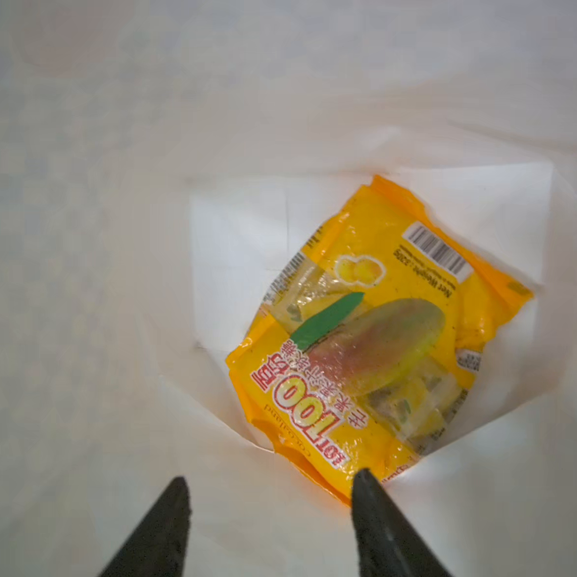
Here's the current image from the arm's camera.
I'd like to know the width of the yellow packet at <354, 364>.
179 mm

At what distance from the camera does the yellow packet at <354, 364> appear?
212 mm

